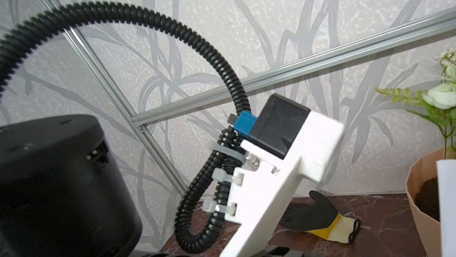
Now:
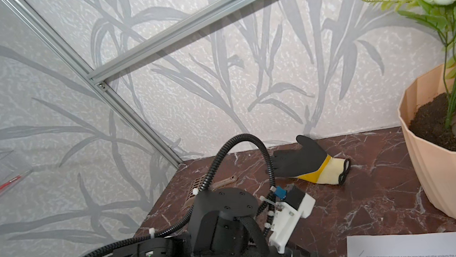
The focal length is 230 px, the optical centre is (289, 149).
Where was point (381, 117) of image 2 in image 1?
[389, 182]
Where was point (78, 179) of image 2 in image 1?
hidden
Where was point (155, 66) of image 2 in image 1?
[191, 117]
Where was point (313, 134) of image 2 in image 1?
[325, 191]
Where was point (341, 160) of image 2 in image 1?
[351, 219]
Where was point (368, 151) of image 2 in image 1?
[377, 214]
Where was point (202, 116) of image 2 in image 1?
hidden
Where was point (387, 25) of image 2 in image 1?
[396, 108]
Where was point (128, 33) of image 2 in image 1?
[175, 89]
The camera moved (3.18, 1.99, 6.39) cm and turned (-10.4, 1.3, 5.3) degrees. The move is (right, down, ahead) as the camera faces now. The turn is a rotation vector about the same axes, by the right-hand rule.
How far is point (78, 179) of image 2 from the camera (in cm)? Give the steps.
Same point in image 1: hidden, so can't triangulate
Estimated depth ≈ 69.8 cm
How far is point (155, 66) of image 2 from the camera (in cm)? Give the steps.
Same point in image 1: (191, 117)
Lens distortion: small, but non-square pixels can throw off triangulation
Estimated depth ≈ 67.3 cm
